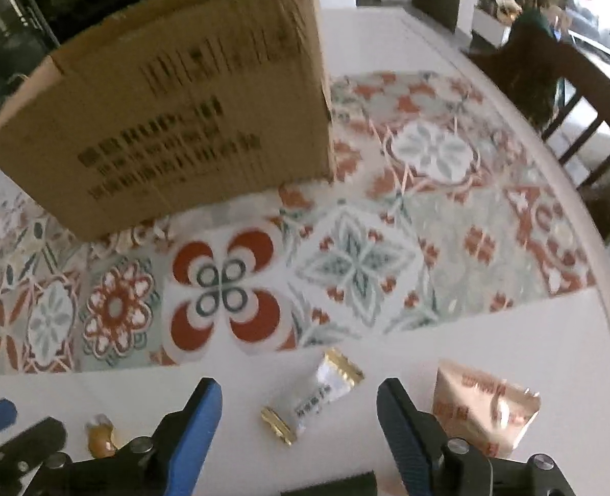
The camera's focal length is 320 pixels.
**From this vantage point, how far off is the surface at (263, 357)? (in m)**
Around 0.176 metres.

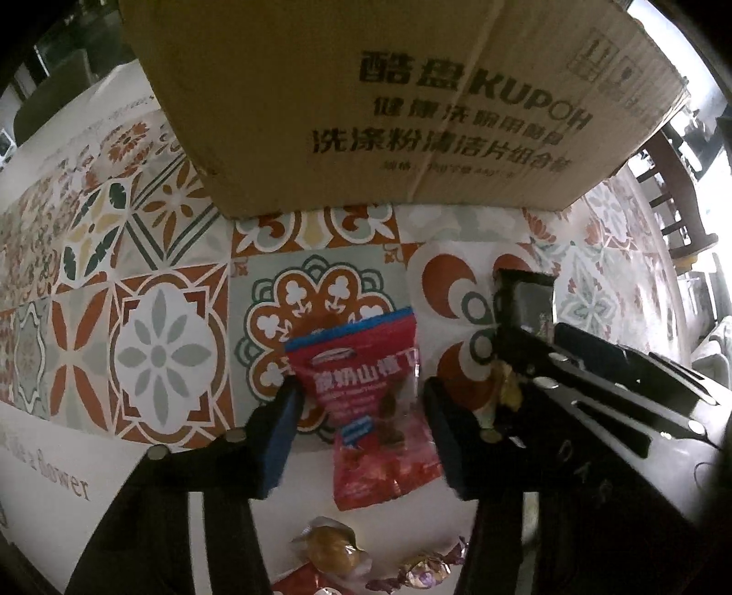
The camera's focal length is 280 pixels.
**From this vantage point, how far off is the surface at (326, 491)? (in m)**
Around 0.111 metres.

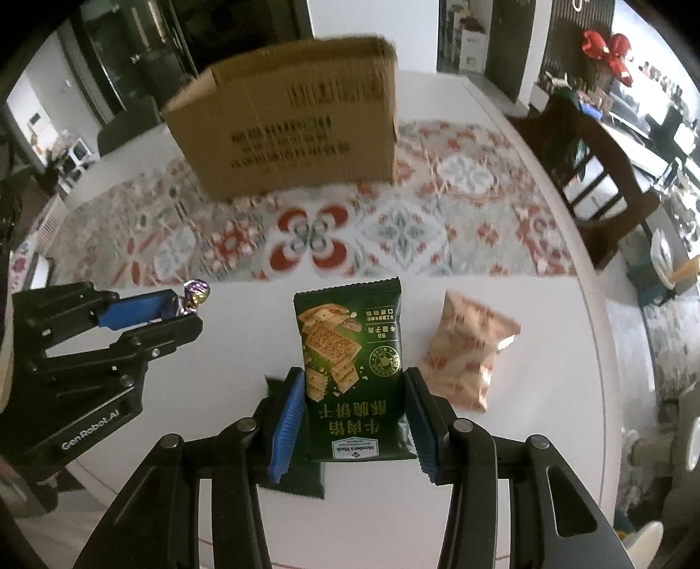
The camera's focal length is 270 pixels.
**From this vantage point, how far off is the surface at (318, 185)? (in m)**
Around 0.287 metres.

